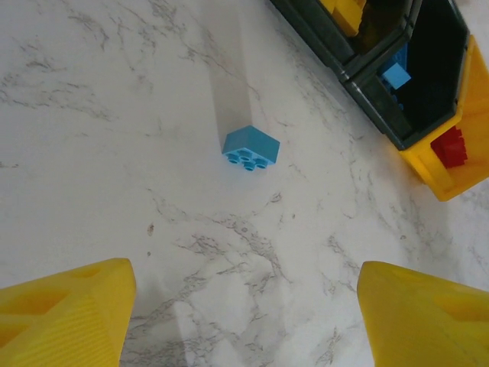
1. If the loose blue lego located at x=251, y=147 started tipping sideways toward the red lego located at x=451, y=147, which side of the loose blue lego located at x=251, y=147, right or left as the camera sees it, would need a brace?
right
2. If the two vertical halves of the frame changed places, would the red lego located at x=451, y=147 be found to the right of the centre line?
no
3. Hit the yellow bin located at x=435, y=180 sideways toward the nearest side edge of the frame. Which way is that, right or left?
right
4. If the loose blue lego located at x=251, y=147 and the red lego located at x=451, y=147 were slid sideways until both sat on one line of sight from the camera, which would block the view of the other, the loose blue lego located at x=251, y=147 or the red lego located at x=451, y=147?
the loose blue lego
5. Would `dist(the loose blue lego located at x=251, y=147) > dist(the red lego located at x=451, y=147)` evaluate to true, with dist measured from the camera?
no
